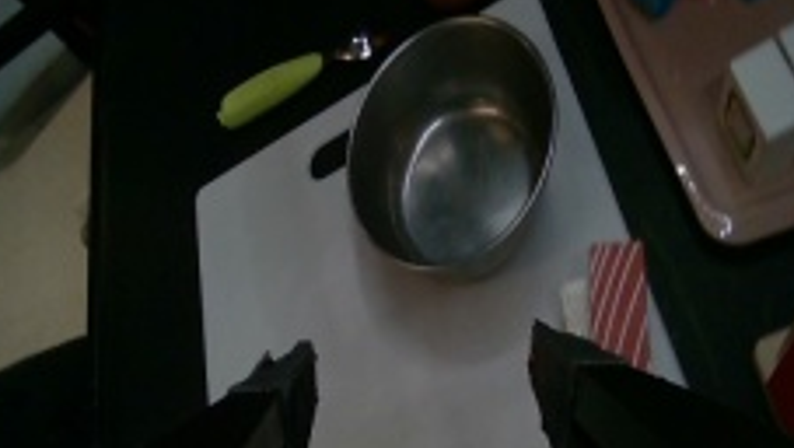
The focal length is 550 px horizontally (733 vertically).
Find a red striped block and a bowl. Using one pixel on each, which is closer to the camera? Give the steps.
Red striped block: at (617, 278), depth: about 26.8 cm
Bowl: at (452, 141), depth: about 36.3 cm
Depths: 26.8 < 36.3
Closer: red striped block
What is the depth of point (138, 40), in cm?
53.6
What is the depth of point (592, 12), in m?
0.36
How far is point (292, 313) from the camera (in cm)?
37.0
